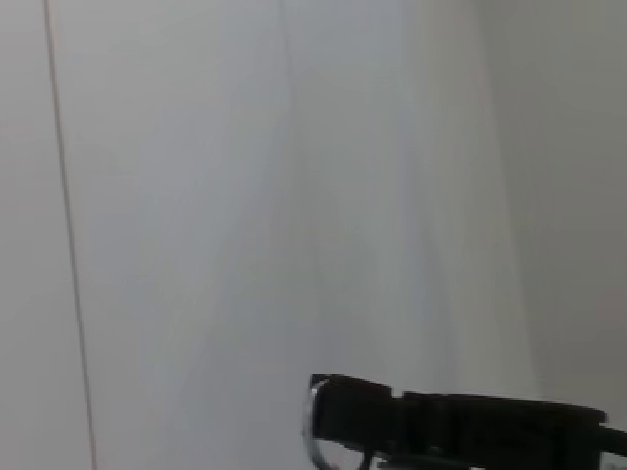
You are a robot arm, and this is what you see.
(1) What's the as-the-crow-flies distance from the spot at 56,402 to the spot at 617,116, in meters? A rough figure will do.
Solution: 1.12 meters
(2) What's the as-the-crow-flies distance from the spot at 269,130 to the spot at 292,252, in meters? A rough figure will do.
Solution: 0.12 meters
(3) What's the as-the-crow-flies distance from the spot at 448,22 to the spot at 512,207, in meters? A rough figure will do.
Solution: 0.30 meters
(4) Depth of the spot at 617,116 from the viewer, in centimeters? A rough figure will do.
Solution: 154 centimeters
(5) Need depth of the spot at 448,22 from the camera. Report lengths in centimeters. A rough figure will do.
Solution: 155 centimeters
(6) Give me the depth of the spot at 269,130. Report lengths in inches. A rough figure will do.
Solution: 38 inches
